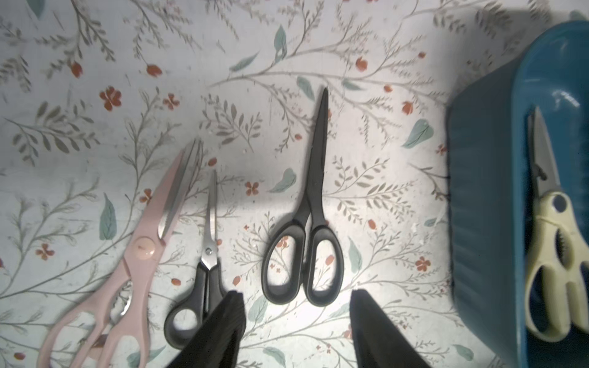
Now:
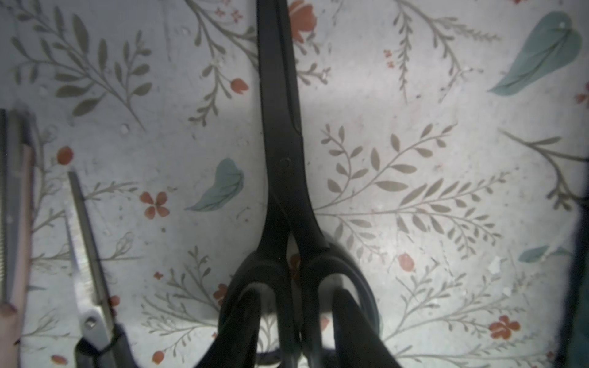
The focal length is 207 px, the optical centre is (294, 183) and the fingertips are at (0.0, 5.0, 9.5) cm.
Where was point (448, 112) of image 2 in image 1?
[385, 153]
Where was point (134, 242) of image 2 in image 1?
[237, 208]
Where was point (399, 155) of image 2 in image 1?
[366, 171]
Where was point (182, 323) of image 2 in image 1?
[254, 257]
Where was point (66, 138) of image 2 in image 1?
[215, 154]
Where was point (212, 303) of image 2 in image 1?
[272, 245]
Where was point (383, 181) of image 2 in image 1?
[359, 182]
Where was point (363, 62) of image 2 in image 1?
[350, 131]
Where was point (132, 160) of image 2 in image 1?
[244, 166]
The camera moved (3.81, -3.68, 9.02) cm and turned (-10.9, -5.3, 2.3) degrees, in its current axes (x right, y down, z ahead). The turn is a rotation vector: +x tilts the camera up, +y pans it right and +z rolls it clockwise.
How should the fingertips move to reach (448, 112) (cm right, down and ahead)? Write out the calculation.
Match in image 1: (385, 153)
Lens distortion: small
With the camera's turn undone = (385, 153) rotated by (10.9, 5.3, -2.3) degrees = (412, 104)
Shift in x = 412 - 448 = -36 px
Pixels from centre = 412 - 294 = 118 px
Depth = (focal length × move right - pixels from centre × move ahead) / shift = (207 × 3.81 - 118 × 9.02) / (-36) = (788.67 - 1064.36) / (-36) = -275.69 / (-36) = 7.7 cm
Right of the camera ≈ 5.7 cm
Down from the camera ≈ -2.5 cm
Offset = (right, down, depth) - fingertips = (5.7, -2.5, 7.7) - (0.0, 5.0, 9.5) = (5.7, -7.5, -1.8) cm
Between the fingers? no
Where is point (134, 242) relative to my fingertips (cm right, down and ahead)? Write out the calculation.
Match in image 1: (237, 208)
Lens distortion: small
With the camera's turn undone = (237, 208) rotated by (10.9, 5.3, -2.3) degrees = (258, 170)
Shift in x = 258 - 134 = 124 px
Pixels from centre = 258 - 294 = -36 px
Depth = (focal length × move right - pixels from centre × move ahead) / shift = (207 × 3.81 - (-36) × 9.02) / 124 = (788.67 - (-324.72)) / 124 = 1113.39 / 124 = 9.0 cm
Right of the camera ≈ -6.9 cm
Down from the camera ≈ 2.4 cm
Offset = (right, down, depth) - fingertips = (-6.9, 2.4, 9.0) - (0.0, 5.0, 9.5) = (-6.9, -2.6, -0.5) cm
Between the fingers? no
